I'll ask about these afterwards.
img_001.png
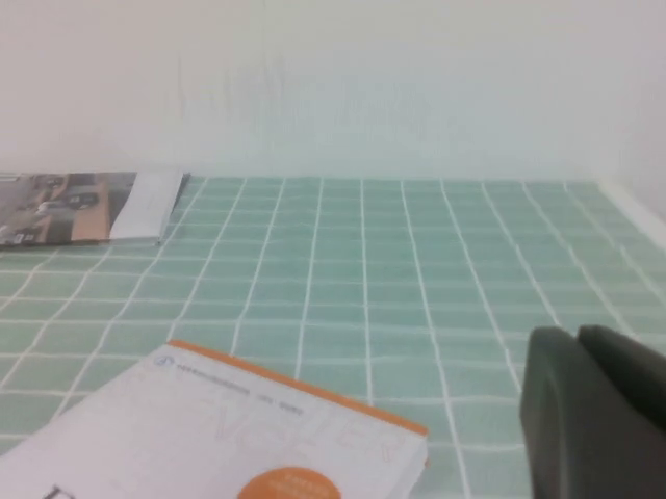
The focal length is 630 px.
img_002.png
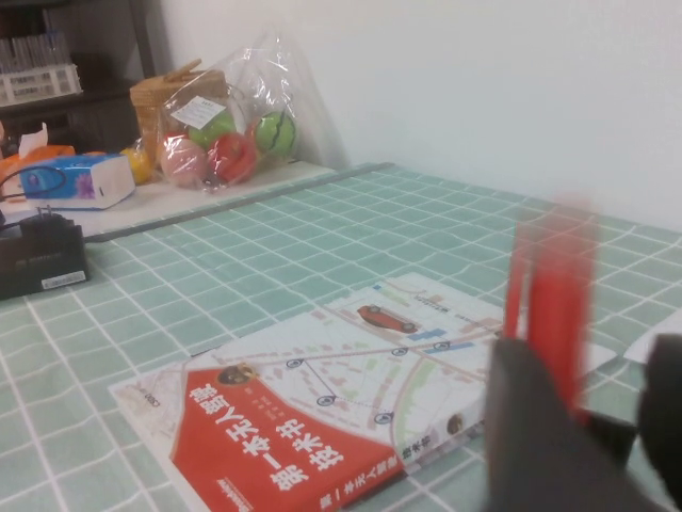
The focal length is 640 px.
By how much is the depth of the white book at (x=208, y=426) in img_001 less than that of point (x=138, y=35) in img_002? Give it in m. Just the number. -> 1.13
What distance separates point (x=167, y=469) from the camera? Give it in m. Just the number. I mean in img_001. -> 0.32
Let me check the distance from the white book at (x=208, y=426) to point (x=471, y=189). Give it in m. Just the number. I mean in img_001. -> 0.49
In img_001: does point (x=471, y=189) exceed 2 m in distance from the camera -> no
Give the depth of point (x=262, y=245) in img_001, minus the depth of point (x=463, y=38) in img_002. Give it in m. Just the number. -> -0.18
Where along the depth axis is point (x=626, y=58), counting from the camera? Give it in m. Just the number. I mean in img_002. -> 0.64
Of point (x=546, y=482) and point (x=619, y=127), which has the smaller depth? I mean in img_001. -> point (x=546, y=482)
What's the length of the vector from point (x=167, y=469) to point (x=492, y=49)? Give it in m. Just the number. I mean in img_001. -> 0.57
